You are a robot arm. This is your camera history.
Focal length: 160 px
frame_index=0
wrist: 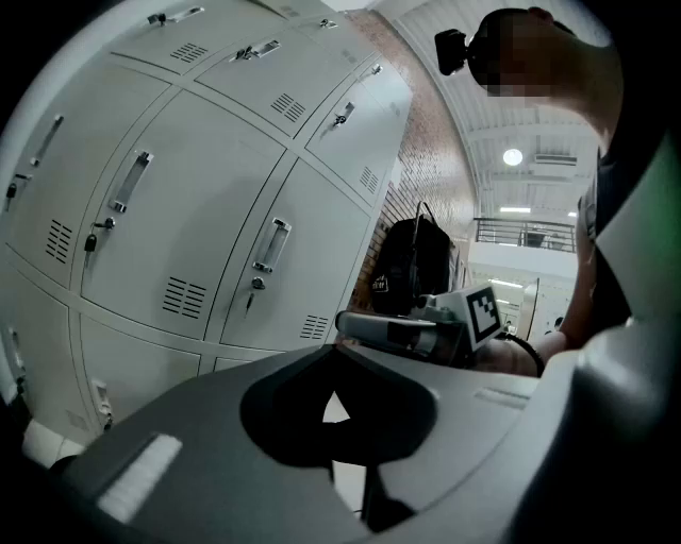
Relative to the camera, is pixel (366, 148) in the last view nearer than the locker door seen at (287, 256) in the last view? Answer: No
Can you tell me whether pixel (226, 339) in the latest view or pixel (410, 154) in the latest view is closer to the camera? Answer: Depth-wise, of pixel (226, 339) in the latest view and pixel (410, 154) in the latest view, the nearer is pixel (226, 339) in the latest view.
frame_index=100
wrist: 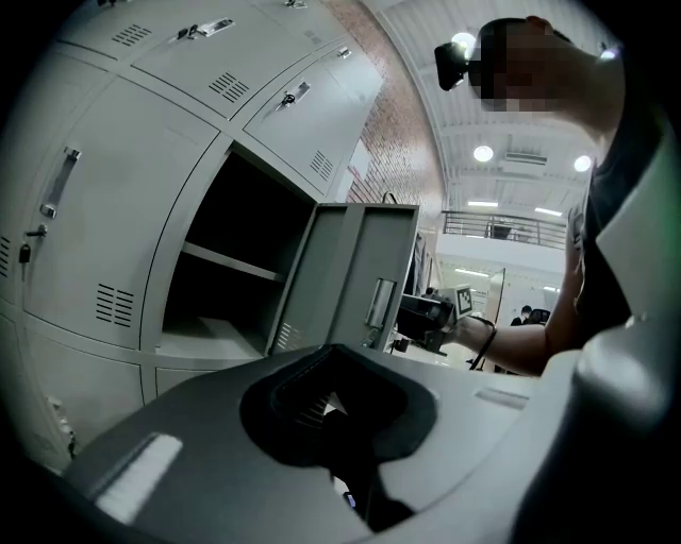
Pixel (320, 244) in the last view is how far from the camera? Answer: The camera sees pixel (320, 244) in the last view at a depth of 37.8 cm.
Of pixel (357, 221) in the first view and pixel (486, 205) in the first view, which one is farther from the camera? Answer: As for pixel (486, 205) in the first view and pixel (357, 221) in the first view, the farther away is pixel (486, 205) in the first view.
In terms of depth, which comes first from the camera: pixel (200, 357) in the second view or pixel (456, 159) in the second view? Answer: Looking at pixel (200, 357) in the second view and pixel (456, 159) in the second view, what sits nearer the lens is pixel (200, 357) in the second view.
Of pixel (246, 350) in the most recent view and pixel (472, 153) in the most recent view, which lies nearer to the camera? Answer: Between pixel (246, 350) in the most recent view and pixel (472, 153) in the most recent view, the lens is nearest to pixel (246, 350) in the most recent view.
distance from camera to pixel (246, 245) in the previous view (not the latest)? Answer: The camera is separated from pixel (246, 245) in the previous view (not the latest) by 26.5 cm.
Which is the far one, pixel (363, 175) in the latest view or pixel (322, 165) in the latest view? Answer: Between pixel (363, 175) in the latest view and pixel (322, 165) in the latest view, the greater distance from the camera belongs to pixel (363, 175) in the latest view.
